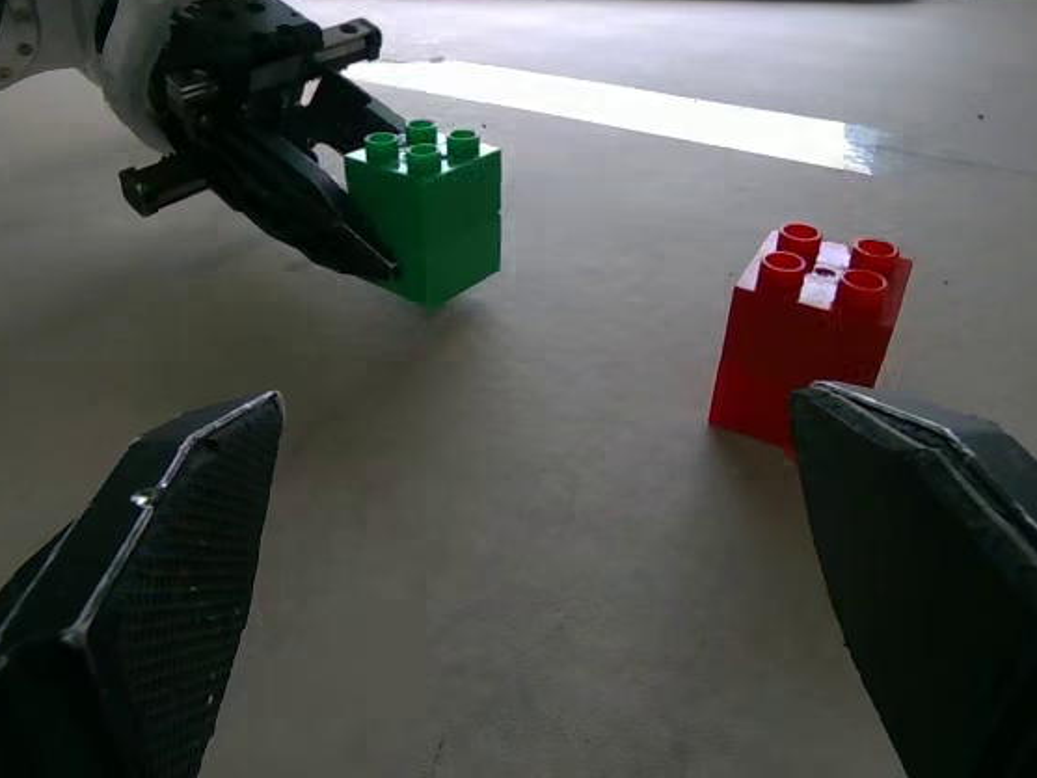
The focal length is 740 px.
Query: From the camera's view, does putting your hand on the left side of the green cube at 425,187 and pushing move the green cube at 425,187 toward the red cube at 814,308? Return JSON.
Result: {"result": "yes"}
Query: Sweeping your eyes right to left across the picture, which one do you see second, the red cube at 814,308 or the green cube at 425,187? Return JSON.
Result: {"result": "the green cube"}
